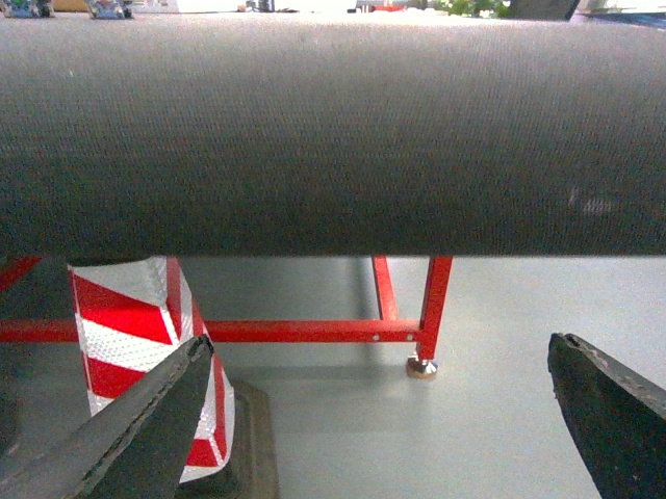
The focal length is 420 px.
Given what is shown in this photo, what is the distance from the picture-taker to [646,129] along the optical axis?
155 mm

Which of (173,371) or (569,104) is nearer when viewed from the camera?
(173,371)

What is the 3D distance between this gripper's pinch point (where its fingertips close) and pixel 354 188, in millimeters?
74

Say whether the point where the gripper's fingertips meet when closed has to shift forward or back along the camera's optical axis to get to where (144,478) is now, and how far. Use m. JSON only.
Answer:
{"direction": "back", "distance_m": 0.030}

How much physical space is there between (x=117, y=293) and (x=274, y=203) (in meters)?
0.493

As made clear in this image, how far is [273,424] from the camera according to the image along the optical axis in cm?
93.1

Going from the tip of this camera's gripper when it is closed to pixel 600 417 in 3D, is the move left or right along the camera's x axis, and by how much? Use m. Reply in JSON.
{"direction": "right", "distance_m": 0.043}

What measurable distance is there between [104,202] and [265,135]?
0.067m

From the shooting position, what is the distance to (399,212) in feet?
0.539

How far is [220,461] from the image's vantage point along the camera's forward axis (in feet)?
2.369

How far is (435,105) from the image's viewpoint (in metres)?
0.150

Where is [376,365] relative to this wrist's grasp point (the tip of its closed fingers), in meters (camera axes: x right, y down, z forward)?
(0.086, 0.257, 0.990)

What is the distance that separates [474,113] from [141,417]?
140 mm

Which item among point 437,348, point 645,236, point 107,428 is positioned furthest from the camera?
point 437,348

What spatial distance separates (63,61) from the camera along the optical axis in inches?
5.81

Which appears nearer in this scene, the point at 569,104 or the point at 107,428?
the point at 107,428

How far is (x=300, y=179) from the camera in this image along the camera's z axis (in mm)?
154

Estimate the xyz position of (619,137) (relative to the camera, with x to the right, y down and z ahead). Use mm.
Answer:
(104, -45, 155)

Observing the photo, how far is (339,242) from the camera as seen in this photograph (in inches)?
7.00

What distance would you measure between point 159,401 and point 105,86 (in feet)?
0.402

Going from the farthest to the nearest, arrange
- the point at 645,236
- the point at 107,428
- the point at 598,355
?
1. the point at 645,236
2. the point at 598,355
3. the point at 107,428

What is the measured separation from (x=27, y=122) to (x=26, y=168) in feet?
0.054

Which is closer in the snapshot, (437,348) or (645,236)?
(645,236)

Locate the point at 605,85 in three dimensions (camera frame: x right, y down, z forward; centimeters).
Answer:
(9.8, -6.4, 15.4)

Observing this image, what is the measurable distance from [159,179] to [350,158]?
0.070 meters

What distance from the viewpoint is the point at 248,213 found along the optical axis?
16.3 cm

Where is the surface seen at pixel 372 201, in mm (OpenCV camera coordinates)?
(12, -22, 160)
